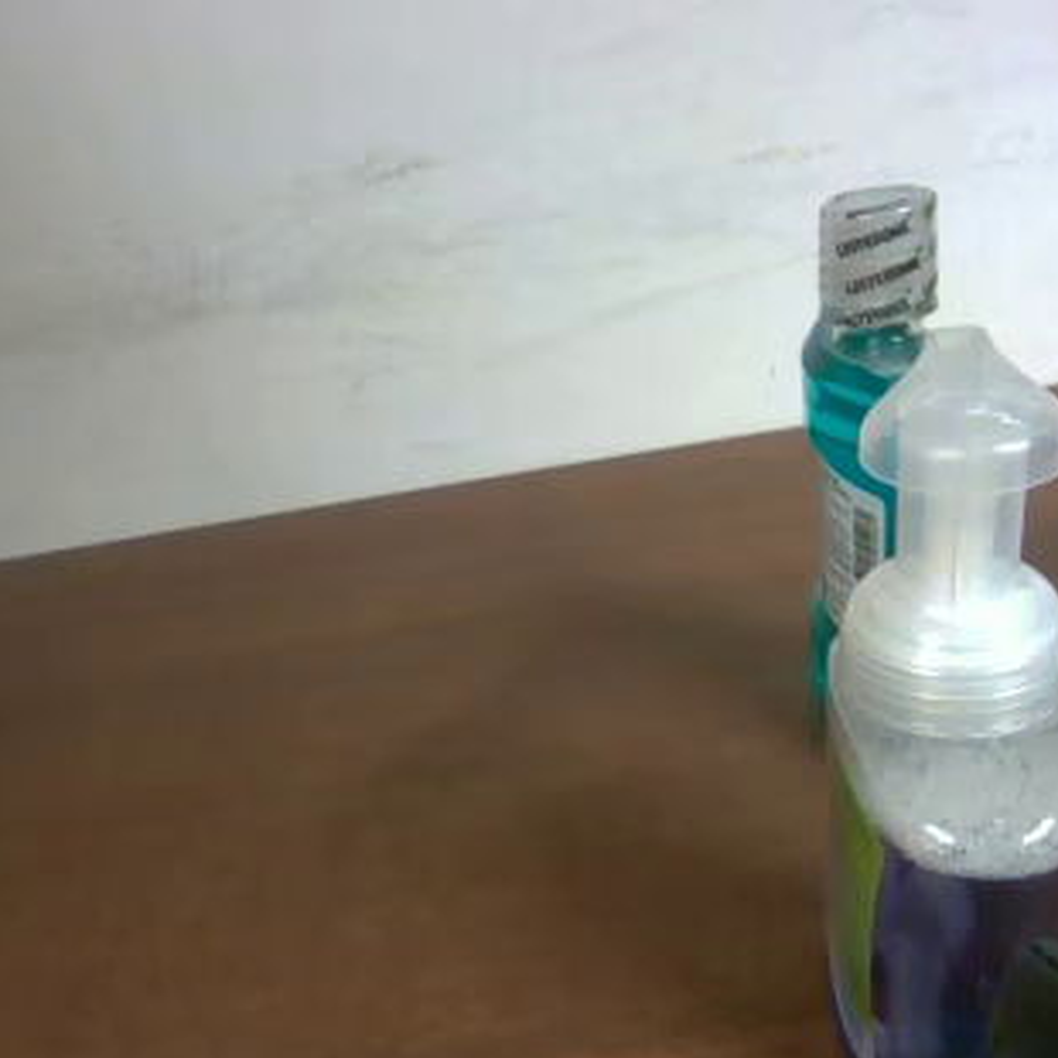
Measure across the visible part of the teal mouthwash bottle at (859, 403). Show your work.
Physical size ≈ 17.3 cm
Opposite edges: (822, 698), (887, 190)
Size in pixels = √((887 − 822)² + (698 − 190)²) = 512 px
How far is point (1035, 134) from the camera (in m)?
0.544
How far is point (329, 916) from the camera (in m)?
0.341
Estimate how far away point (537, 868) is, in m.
0.343
